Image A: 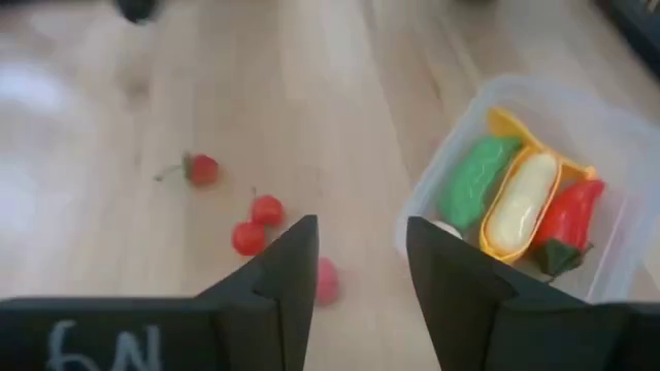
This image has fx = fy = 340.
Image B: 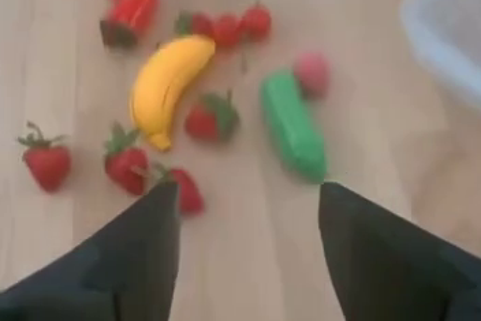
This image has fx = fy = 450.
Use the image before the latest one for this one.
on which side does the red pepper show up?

Right.

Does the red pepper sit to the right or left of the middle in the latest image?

Left.

